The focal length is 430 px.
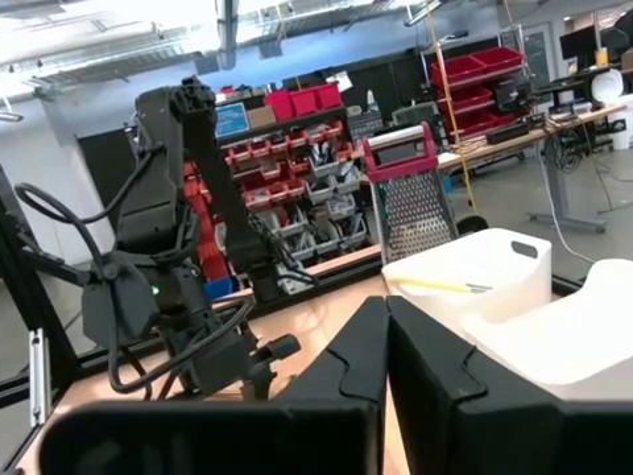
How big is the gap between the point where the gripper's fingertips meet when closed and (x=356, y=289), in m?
0.665

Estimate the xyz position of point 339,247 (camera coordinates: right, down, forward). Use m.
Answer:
(0.133, 0.056, 2.385)

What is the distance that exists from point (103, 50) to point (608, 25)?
16.159 feet

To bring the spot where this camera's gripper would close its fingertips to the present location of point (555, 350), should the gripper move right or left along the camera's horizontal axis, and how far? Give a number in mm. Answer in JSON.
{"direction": "right", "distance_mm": 223}

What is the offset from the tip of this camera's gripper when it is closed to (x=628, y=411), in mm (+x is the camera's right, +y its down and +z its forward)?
(8, -5, -76)

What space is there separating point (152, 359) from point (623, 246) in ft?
8.387

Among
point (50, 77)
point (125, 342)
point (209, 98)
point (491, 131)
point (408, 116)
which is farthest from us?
point (50, 77)

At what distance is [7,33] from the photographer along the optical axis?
12.133ft

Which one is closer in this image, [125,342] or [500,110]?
[125,342]

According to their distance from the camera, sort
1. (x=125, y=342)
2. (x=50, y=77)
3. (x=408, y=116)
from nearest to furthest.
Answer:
1. (x=125, y=342)
2. (x=408, y=116)
3. (x=50, y=77)

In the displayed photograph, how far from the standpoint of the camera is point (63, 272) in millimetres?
696

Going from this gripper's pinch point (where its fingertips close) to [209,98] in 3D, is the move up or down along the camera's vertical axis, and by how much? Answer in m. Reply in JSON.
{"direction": "up", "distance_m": 0.219}

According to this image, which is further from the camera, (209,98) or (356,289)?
(356,289)

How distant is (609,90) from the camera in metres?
3.461

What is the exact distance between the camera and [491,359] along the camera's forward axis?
0.223ft

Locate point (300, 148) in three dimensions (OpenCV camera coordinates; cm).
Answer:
(-8.2, -46.5, 224.5)

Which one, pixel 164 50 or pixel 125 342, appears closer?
pixel 125 342

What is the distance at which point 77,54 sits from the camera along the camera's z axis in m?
4.061

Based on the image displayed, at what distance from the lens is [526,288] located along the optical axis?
0.502 meters

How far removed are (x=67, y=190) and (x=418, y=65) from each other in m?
3.758

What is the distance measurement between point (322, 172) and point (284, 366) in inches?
68.15

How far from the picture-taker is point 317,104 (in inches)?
87.18

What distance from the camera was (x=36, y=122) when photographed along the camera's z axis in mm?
4263

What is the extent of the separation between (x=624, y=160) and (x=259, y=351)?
4.423 metres

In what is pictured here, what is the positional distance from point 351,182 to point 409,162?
1.604m

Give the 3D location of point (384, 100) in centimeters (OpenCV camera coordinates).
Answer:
(70.4, -140.1, 435.3)

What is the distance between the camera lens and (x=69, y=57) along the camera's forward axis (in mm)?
4069
